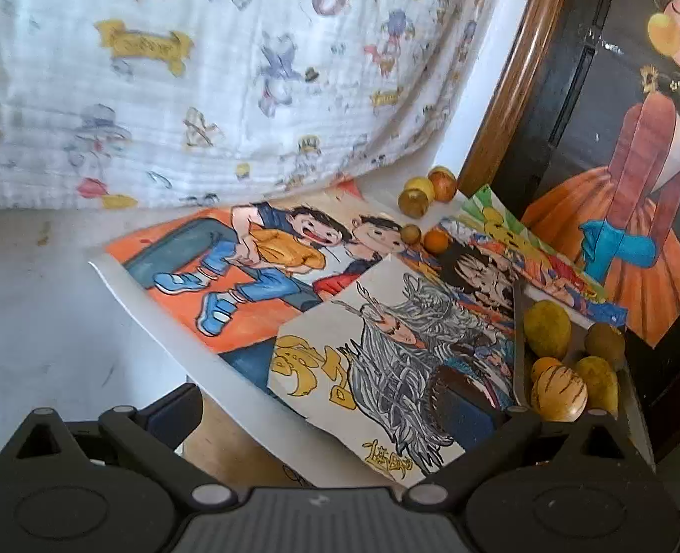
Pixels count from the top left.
Q1. Distance from the spot at <496, 227> to the white table at pixel <7, 310>? In inches, please. Leave out the unit.
A1. 30.7

Q2. Distance from the orange at pixel <435, 239> to the spot at <425, 428>? In inches, please. Leave out the unit.
A2. 12.1

Q3. Distance from the spot at <304, 300> to the spot at <594, 345>? In inches, please. Leave out the unit.
A3. 14.3

